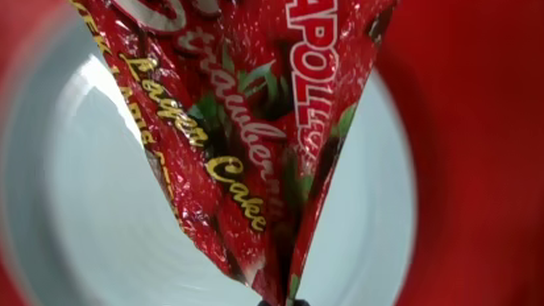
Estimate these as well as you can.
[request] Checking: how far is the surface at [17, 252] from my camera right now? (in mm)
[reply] The surface at [17, 252] sits about 198 mm away.
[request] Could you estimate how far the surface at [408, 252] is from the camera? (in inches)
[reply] 6.1 in, roughly.
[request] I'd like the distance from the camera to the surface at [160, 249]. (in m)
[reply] I'd say 0.196 m.
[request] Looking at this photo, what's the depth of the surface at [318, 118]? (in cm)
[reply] 7.7 cm.
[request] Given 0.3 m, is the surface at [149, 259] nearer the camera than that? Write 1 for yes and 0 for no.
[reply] 1
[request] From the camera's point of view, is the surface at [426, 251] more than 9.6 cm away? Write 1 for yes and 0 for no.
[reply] 1
